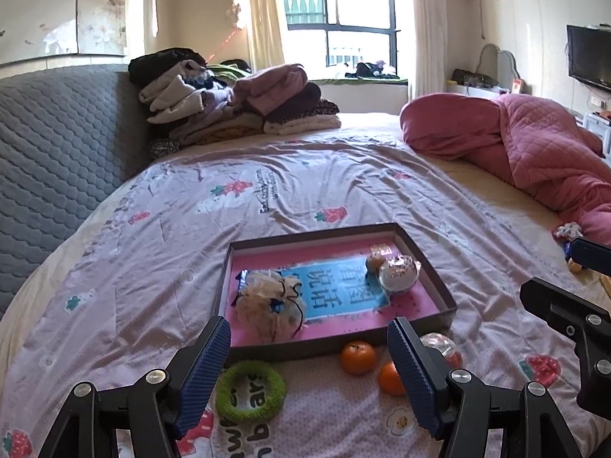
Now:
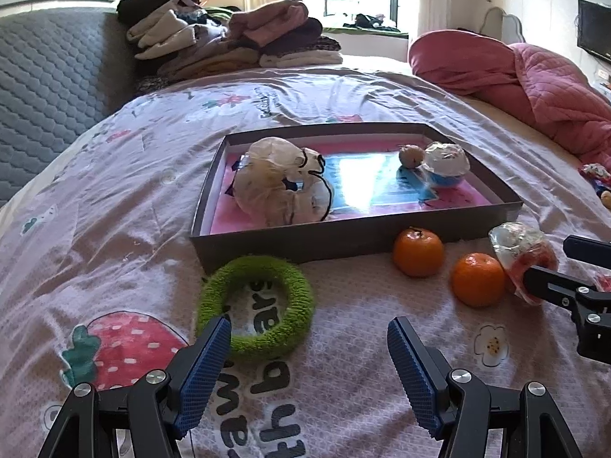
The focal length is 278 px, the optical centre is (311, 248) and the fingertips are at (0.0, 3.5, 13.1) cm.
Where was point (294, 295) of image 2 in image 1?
[272, 388]
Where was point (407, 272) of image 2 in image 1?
[349, 371]
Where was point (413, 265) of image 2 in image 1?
[352, 368]
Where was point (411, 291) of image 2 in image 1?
[349, 384]
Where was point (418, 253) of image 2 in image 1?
[355, 360]
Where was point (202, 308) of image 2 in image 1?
[219, 393]
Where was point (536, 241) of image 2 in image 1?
[450, 352]
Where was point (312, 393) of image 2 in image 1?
[281, 442]
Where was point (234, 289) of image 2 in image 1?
[238, 379]
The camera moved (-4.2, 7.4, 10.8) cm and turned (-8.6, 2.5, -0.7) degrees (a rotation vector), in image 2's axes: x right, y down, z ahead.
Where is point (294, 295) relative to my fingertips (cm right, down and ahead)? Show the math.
Same point in image 1: (272, 388)
Lens distortion: too large to triangulate
Depth: about 16.2 cm
Right of the camera = (x - centre x) * depth / focal length = (294 - 311) * 16.2 / 278 = -1.0 cm
Down from the camera = (y - centre y) * depth / focal length = (295 - 248) * 16.2 / 278 = 2.7 cm
Offset = (right, down, depth) - fingertips = (-1.0, 2.7, 16.2) - (0.0, 3.5, 13.1) = (-1.0, -0.8, 3.1) cm
If I closed now, would that point be between the fingertips? no
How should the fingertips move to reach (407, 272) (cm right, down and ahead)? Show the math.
Same point in image 1: (349, 371)
Lens distortion: small
Without the rotation = (349, 371) rotated by (8.6, -2.5, 0.7) degrees = (334, 324)
Disparity in x = 334 - 407 = -73 px
Pixels from centre = 334 - 311 = 23 px
Depth = (focal length * move right - pixels from centre * move ahead) / disparity = (278 * (-4.2) - 23 * 10.8) / (-73) = (-1167.6 - 248.4) / (-73) = -1416 / (-73) = 19.4 cm
Right of the camera: about 7.0 cm
Down from the camera: about 1.8 cm
Offset = (right, down, depth) - fingertips = (7.0, 1.8, 19.4) - (0.0, 3.5, 13.1) = (7.0, -1.7, 6.3) cm
If I closed now, would that point be between the fingertips? no
